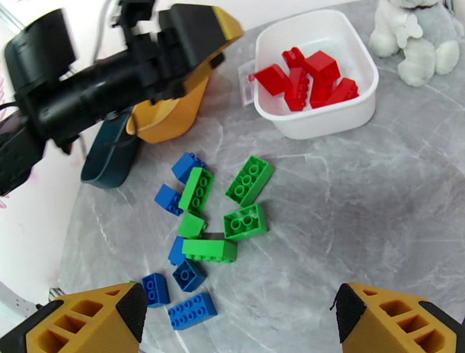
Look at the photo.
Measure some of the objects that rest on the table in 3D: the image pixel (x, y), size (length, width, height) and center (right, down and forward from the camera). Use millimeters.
blue toy brick: [200, 308]; [68, 32, 24]; [-50, 173, 271] mm
blue toy brick: [189, 275]; [38, 35, 23]; [-55, 130, 300] mm

